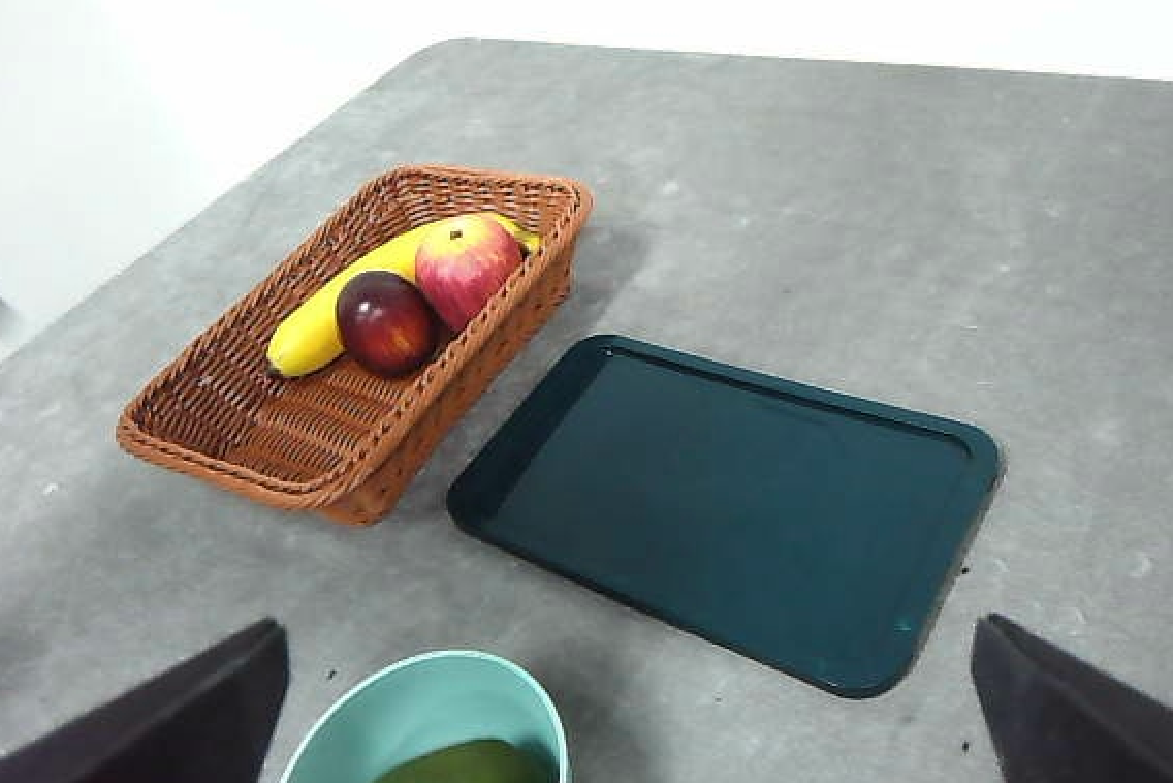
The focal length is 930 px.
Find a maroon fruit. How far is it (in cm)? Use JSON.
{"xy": [383, 319], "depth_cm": 57.3}
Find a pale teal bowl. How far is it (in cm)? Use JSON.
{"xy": [345, 757], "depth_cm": 39.1}
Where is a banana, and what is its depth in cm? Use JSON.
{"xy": [327, 296], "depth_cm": 61.8}
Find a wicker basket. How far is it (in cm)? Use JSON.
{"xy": [222, 426], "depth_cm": 60.1}
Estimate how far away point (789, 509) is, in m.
0.48
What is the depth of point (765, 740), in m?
0.40
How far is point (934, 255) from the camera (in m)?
0.60
